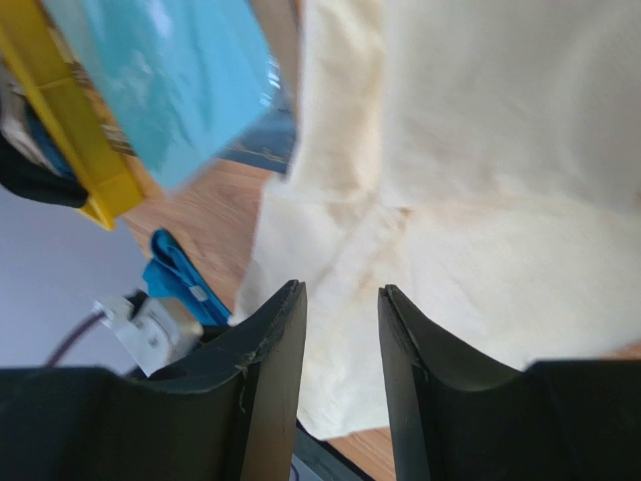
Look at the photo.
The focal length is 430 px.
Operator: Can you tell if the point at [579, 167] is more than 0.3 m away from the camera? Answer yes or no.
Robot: no
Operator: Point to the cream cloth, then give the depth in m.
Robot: [541, 201], 0.169 m
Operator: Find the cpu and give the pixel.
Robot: I can't spot any cpu.
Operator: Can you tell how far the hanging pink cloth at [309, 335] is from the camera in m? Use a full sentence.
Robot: This image doesn't seem to have a hanging pink cloth in it.
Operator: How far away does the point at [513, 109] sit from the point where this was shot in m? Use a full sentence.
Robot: The camera is separated from the point at [513, 109] by 0.158 m.
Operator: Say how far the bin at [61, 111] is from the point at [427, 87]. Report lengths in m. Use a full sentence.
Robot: The distance separating the bin at [61, 111] and the point at [427, 87] is roughly 0.475 m.
